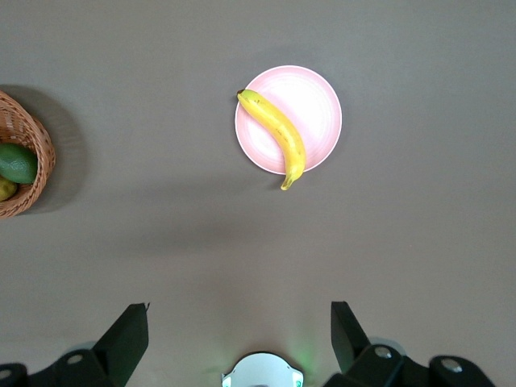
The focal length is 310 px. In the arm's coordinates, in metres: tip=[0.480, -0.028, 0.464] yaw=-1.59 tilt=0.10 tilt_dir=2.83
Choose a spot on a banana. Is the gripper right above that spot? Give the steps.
Banana: at (262, 110)
Spot straight below the gripper: (259, 174)
Offset right in the picture: about 0.009 m
Offset up in the picture: about 0.121 m
Picture right, in the arm's axes = (cos(yaw), sin(yaw)) = (cos(-1.59), sin(-1.59)) = (-0.019, -1.000)
Picture up, in the arm's axes = (-sin(yaw), cos(yaw)) = (1.000, -0.019)
Move = offset right * picture right + offset up * picture up = 0.009 * (-0.019, -1.000) + 0.121 * (1.000, -0.019) = (0.121, -0.011) m
Goal = tip + move = (0.480, -0.028) + (0.121, -0.011) = (0.601, -0.039) m
Distance to move = sqrt(0.121^2 + (-0.011)^2) = 0.121 m
Lined up (within 0.02 m)? 0.121 >= 0.02, so no
